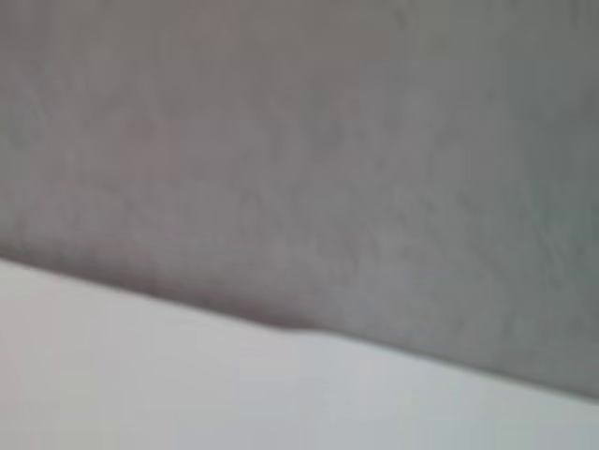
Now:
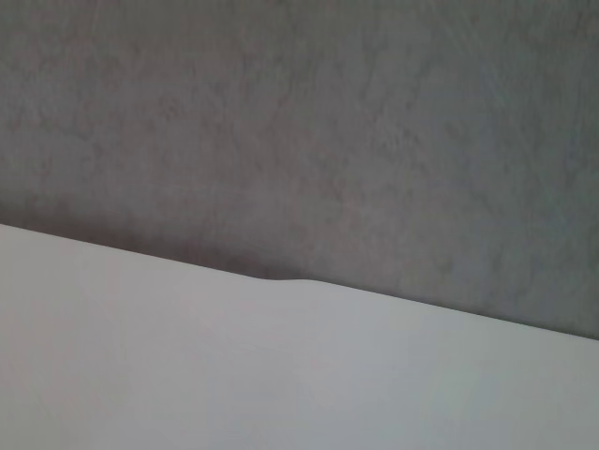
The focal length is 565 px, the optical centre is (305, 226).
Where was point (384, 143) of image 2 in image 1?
[398, 209]
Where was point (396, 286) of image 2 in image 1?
[406, 346]
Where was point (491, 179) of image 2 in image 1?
[500, 247]
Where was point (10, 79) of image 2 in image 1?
[51, 133]
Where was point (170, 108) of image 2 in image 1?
[199, 166]
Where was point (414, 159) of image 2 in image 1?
[426, 225]
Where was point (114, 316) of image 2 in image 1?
[135, 363]
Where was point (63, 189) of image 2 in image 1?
[91, 237]
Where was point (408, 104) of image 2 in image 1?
[422, 174]
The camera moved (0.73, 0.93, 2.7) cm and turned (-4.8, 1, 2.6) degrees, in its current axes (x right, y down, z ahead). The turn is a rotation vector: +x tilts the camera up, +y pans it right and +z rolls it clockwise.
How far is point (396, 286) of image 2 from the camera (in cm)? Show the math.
In image 1: (406, 346)
Lens distortion: small
Without the rotation = (406, 346) rotated by (4.8, -1, -2.6) degrees = (399, 293)
Parallax in y = 293 - 286 = 7 px, too small to triangulate
Depth ≈ 56.6 cm
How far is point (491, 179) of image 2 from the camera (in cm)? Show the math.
In image 1: (500, 247)
Lens distortion: small
Without the rotation = (500, 247) rotated by (4.8, -1, -2.6) degrees = (489, 191)
Parallax in y = 191 - 179 = 12 px
Pixels from centre = 191 - 226 = -35 px
Depth = (focal length × move down - pixels from centre × move ahead) / parallax = (565 × 0.93 - (-35) × 2.7) / 12 = (525.45 - (-94.5)) / 12 = 619.95 / 12 = 51.7 cm
